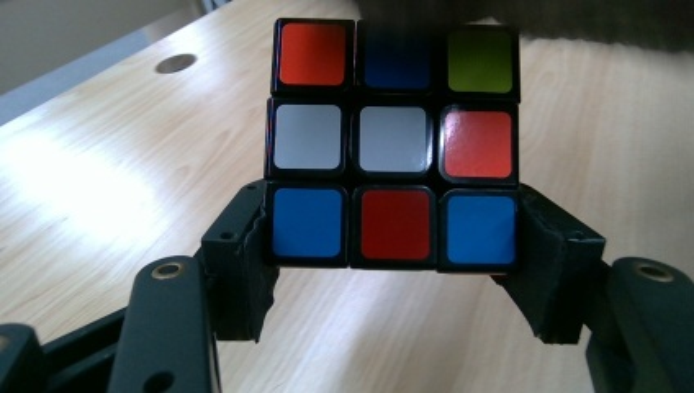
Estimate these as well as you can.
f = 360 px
Prompt: The wooden table seen at (99,189) farther than the surface at (372,118) by in cm?
Response: Something like 19.0 cm.

Prompt: From this vantage point, how far off is the surface at (500,287) in cm?
Response: Close to 18.3 cm.

Prompt: distance from camera to the surface at (457,177) in cm?
Response: I'd say 8.4 cm.

Prompt: Say how much deeper the surface at (148,221) sits than the surface at (671,220). In cm, please.
Response: I'd say 4.6 cm.

Prompt: Which has the larger distance to the camera, the surface at (189,33) or the surface at (17,169)?
Response: The surface at (189,33), by depth.

